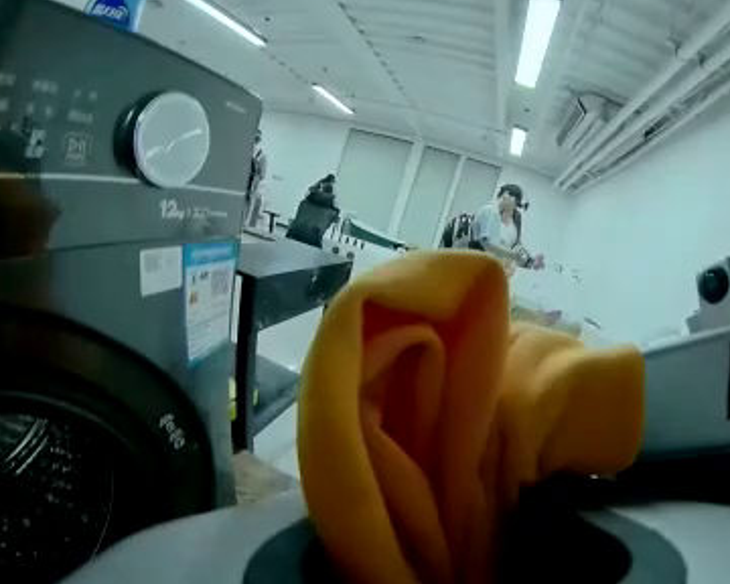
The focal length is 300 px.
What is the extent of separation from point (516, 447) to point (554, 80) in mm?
3393

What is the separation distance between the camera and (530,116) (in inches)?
127.80

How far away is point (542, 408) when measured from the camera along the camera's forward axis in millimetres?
70

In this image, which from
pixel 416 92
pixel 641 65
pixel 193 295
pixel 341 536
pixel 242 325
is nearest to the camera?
pixel 341 536

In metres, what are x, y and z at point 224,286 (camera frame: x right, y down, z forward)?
(-0.137, -0.006, 0.305)

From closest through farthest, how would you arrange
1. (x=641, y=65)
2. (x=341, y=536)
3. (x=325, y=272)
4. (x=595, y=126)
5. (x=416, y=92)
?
(x=341, y=536) < (x=325, y=272) < (x=641, y=65) < (x=595, y=126) < (x=416, y=92)

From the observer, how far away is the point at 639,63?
1.450 m

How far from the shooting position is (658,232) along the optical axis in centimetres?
155.6

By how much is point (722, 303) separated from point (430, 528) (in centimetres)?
14.9

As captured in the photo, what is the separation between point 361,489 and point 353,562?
0.022 meters

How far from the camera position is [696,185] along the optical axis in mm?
1182

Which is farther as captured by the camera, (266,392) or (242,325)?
(266,392)

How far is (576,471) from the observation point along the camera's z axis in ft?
0.211

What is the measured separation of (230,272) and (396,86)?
179.95 inches

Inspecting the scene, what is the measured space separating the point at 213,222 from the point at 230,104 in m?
0.098

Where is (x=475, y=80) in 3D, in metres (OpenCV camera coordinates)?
(1.090, -2.456, 2.992)

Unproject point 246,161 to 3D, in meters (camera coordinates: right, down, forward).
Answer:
(-0.114, -0.120, 0.285)

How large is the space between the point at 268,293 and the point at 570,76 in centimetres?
317.2

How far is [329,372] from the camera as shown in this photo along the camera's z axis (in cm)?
8.2

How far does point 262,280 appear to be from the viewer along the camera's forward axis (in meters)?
0.746

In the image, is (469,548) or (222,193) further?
(222,193)

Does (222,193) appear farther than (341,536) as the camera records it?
Yes

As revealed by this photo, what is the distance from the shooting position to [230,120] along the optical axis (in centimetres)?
24.9
